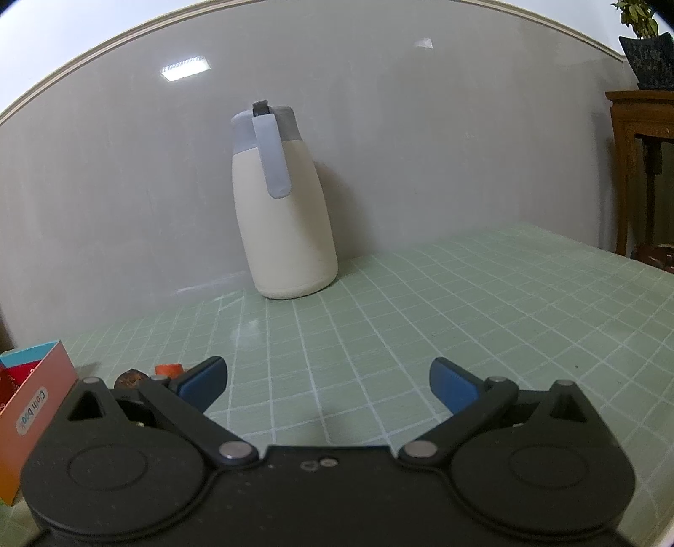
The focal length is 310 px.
**Question:** How much distance separates the camera from pixel (164, 283)?
A) 51.9 centimeters
B) 238.9 centimeters
C) 111.4 centimeters
D) 512.4 centimeters
**Answer:** A

**Question:** How much distance separates the camera from the grey lid near (243, 132)?
A) 36.1 centimeters
B) 67.1 centimeters
**Answer:** A

**Question:** How much distance separates the camera from pixel (461, 354)?
A) 42.1 centimeters
B) 24.5 centimeters
**Answer:** B

**Question:** How much distance separates the camera from pixel (170, 327)?
A) 162.2 centimeters
B) 41.7 centimeters
C) 21.1 centimeters
D) 82.2 centimeters
**Answer:** B

**Question:** How much distance separates the camera from pixel (509, 396)?
A) 11.2 centimeters
B) 5.0 centimeters
C) 7.4 centimeters
**Answer:** C

**Question:** How much distance separates the camera from pixel (549, 324)?
A) 6.3 centimeters
B) 24.3 centimeters
C) 12.4 centimeters
**Answer:** B

**Question:** Determine whether pixel (188, 439) is positioned farther from the camera than pixel (439, 91).
A) Yes
B) No
**Answer:** B

**Question:** Measure the grey lid near (243, 132) to pixel (439, 91), straight line.
A) 38.4 centimeters
B) 18.2 centimeters
**Answer:** A

